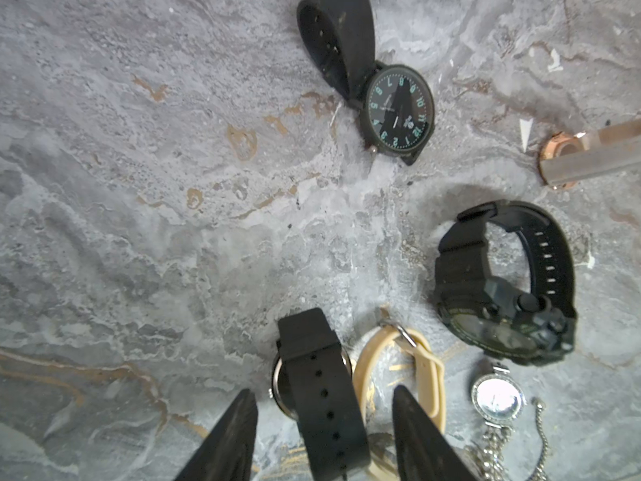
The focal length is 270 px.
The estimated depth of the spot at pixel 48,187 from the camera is 11.3 cm.
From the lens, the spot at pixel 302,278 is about 13.6 cm away.
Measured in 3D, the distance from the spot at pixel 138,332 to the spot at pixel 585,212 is 26.5 cm.
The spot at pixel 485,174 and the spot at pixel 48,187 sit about 21.4 cm from each other.
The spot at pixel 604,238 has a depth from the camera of 18.0 cm.
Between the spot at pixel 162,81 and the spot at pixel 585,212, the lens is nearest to the spot at pixel 162,81.
